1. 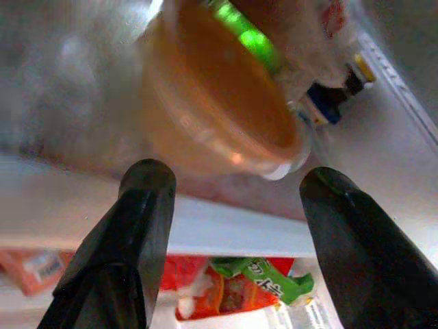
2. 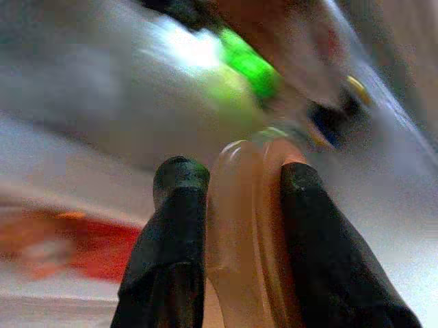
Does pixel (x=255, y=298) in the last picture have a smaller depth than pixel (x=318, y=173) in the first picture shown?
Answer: yes
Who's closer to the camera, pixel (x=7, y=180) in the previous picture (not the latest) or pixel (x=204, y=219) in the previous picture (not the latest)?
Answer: pixel (x=7, y=180) in the previous picture (not the latest)
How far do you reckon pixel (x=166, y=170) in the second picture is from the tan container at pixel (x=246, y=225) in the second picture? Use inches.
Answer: 1.2
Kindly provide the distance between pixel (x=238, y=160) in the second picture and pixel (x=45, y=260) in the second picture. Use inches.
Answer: 10.6
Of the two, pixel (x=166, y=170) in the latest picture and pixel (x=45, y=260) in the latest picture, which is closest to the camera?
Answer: pixel (x=166, y=170) in the latest picture
